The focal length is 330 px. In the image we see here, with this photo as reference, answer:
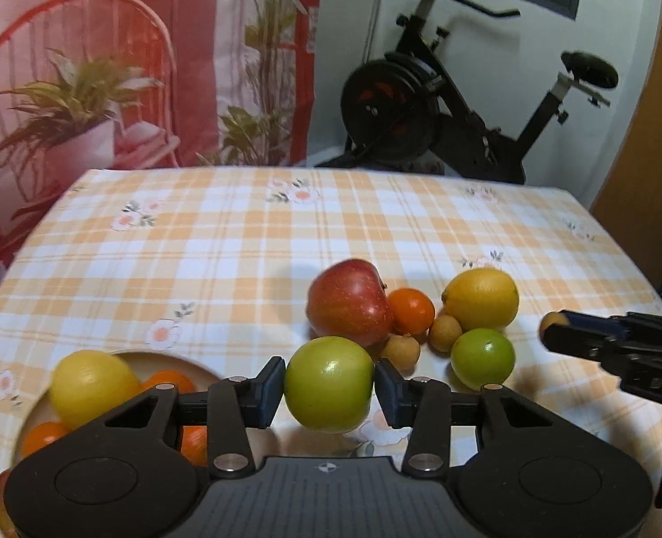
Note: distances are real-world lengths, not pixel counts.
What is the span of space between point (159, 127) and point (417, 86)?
3.117 feet

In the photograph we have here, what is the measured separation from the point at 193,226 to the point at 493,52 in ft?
4.568

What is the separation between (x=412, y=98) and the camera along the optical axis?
1.128m

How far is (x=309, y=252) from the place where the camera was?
314 millimetres

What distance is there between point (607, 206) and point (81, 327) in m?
1.036

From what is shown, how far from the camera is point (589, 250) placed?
38.1cm

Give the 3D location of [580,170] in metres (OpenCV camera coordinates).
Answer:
(1.030, -0.422, 1.038)

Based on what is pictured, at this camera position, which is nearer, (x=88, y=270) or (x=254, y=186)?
(x=88, y=270)

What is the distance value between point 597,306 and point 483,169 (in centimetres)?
92.7

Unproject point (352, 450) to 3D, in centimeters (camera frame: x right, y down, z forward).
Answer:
(1.3, 11.4, 18.5)

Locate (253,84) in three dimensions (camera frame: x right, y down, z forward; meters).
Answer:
(-0.188, -0.454, 0.704)

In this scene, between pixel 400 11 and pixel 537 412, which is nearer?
pixel 537 412

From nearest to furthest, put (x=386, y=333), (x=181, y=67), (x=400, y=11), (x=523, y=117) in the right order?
(x=386, y=333)
(x=181, y=67)
(x=523, y=117)
(x=400, y=11)

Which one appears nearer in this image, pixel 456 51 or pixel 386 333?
pixel 386 333

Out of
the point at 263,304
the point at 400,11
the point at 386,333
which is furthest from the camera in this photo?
the point at 400,11

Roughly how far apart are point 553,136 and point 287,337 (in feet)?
4.558

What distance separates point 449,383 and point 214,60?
71.4 cm

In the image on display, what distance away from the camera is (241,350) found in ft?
0.756

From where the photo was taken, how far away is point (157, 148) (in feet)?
1.842

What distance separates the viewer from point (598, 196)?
0.643 meters

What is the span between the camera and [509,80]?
1.060 metres

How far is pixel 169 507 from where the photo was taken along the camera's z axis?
4.1 cm

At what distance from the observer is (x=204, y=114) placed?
2.060ft
